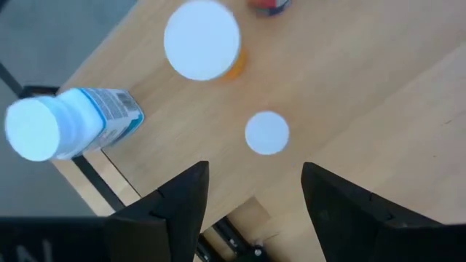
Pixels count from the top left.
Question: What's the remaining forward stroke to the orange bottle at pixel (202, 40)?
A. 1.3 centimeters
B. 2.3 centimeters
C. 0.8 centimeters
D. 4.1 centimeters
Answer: D. 4.1 centimeters

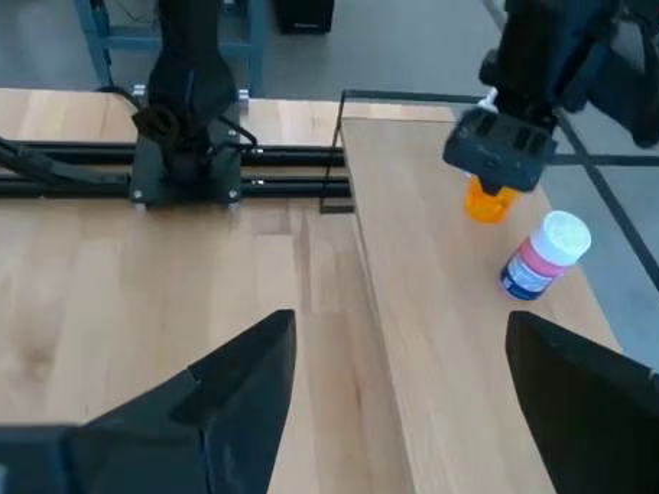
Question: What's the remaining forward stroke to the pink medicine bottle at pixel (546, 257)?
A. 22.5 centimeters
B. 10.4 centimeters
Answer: A. 22.5 centimeters

